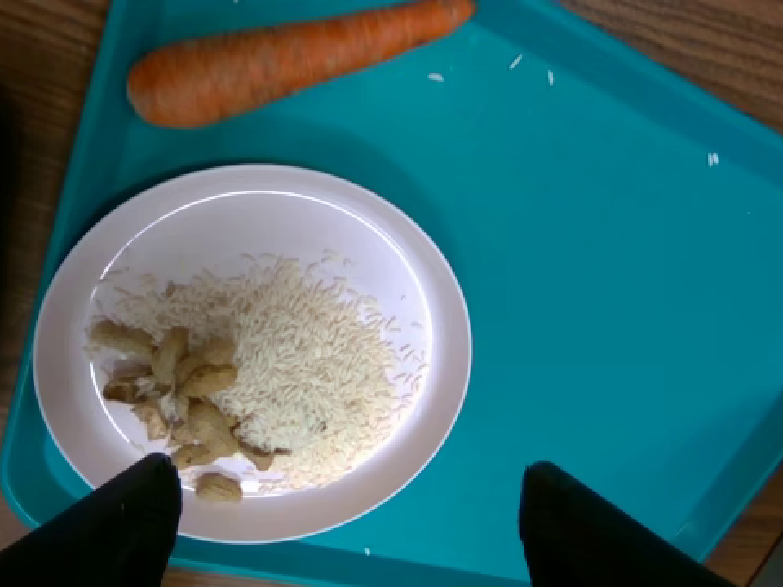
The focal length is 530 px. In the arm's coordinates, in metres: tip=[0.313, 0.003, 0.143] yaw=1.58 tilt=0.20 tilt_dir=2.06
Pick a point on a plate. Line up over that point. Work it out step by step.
Plate: at (229, 219)
Spot straight below the gripper: (291, 257)
Gap right in the image ~ -0.024 m
Gap up in the image ~ 0.017 m
Image right, in the arm's axes = (cos(yaw), sin(yaw)) = (cos(1.58), sin(1.58)) = (-0.009, 1.000)
Image up, in the arm's axes = (-sin(yaw), cos(yaw)) = (-1.000, -0.009)
Move = gap right * image right + gap up * image up = -0.024 * (-0.009, 1.000) + 0.017 * (-1.000, -0.009) = (-0.017, -0.024) m
New position = tip + move = (0.313, 0.003) + (-0.017, -0.024) = (0.296, -0.021) m
Distance to move = sqrt((-0.017)**2 + (-0.024)**2) = 0.029 m
Already lined up (within 0.02 m)? 0.029 >= 0.02, so no
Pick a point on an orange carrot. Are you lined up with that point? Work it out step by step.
Orange carrot: at (207, 79)
Spot straight below the gripper: (291, 257)
Gap right in the image ~ -0.026 m
Gap up in the image ~ 0.069 m
Image right, in the arm's axes = (cos(yaw), sin(yaw)) = (cos(1.58), sin(1.58)) = (-0.009, 1.000)
Image up, in the arm's axes = (-sin(yaw), cos(yaw)) = (-1.000, -0.009)
Move = gap right * image right + gap up * image up = -0.026 * (-0.009, 1.000) + 0.069 * (-1.000, -0.009) = (-0.069, -0.027) m
New position = tip + move = (0.313, 0.003) + (-0.069, -0.027) = (0.244, -0.024) m
Distance to move = sqrt((-0.069)**2 + (-0.027)**2) = 0.074 m
Lined up (within 0.02 m)? 0.074 >= 0.02, so no
